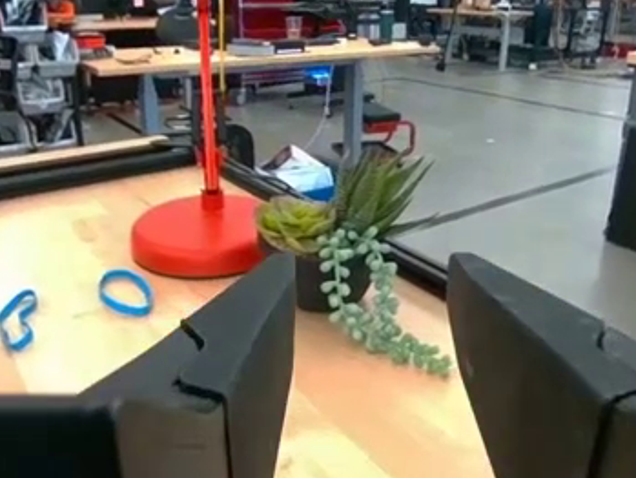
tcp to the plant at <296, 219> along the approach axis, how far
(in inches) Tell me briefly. Around 12.3 in forward.
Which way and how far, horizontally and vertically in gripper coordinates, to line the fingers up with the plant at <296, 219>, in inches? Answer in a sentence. Move the gripper 0.9 in to the left and 5.3 in down.
